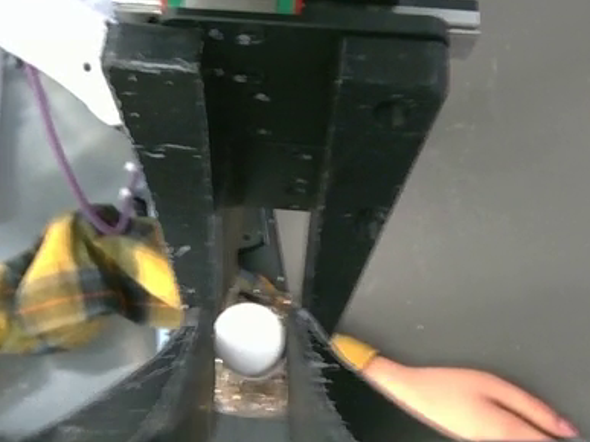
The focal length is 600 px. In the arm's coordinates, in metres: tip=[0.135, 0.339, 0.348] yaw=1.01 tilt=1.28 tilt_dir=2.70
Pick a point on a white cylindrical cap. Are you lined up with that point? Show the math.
White cylindrical cap: pixel (250, 329)
Going straight down, the gripper lands at: (424, 427)
Gap right in the image ≈ 0.007 m (as if seen from straight overhead; perspective puts the point's pixel left of the landing spot)
Gap up in the image ≈ -0.007 m (as if seen from straight overhead; perspective puts the point's pixel above the landing spot)
Image right, in the arm's axes = (cos(yaw), sin(yaw)) = (cos(1.01), sin(1.01)) = (0.532, 0.847)
Image up, in the arm's axes = (-sin(yaw), cos(yaw)) = (-0.847, 0.532)
Move = gap right × image right + gap up × image up = 0.007 × (0.532, 0.847) + (-0.007) × (-0.847, 0.532) = (0.010, 0.002) m
Goal = tip + move = (0.135, 0.339) + (0.010, 0.002) = (0.145, 0.341) m
Length of the move = √(0.010² + 0.002²) = 0.010 m
Lined up (within 0.02 m)? 0.010 < 0.02, so yes
